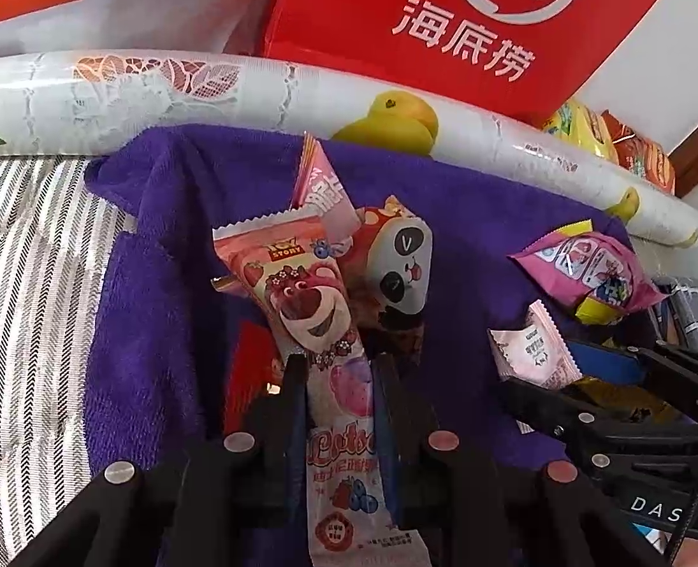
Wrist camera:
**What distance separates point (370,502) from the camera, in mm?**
Roughly 99 millimeters.

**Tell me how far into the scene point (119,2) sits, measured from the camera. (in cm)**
Roughly 11.8 centimeters.

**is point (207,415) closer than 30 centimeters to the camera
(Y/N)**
Y.

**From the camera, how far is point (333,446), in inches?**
Roughly 4.2 inches.

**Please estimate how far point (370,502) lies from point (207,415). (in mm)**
Roughly 66 millimeters.

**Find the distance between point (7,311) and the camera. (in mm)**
Roughly 123 millimeters.

